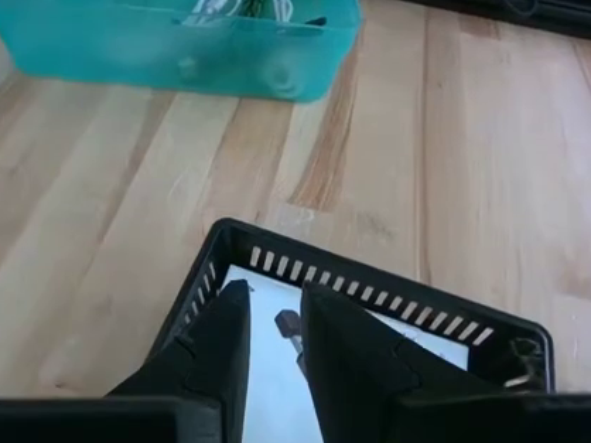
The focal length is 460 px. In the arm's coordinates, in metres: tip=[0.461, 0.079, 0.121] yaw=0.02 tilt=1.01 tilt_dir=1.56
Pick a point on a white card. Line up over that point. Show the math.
White card: at (270, 398)
Spot straight below the gripper: (256, 413)
Gap right in the picture ≈ 0.006 m
Gap up in the picture ≈ 0.006 m
Picture right, in the arm's axes = (cos(yaw), sin(yaw)) = (cos(0.02), sin(0.02)) = (1.000, 0.020)
Picture up, in the arm's axes = (-sin(yaw), cos(yaw)) = (-0.020, 1.000)
Move = gap right × picture right + gap up × picture up = 0.006 × (1.000, 0.020) + 0.006 × (-0.020, 1.000) = (0.006, 0.006) m
Goal = tip + move = (0.461, 0.079) + (0.006, 0.006) = (0.467, 0.085) m
Length of the move = √(0.006² + 0.006²) = 0.008 m
Lined up to begin with (within 0.02 m)? 0.008 < 0.02, so yes
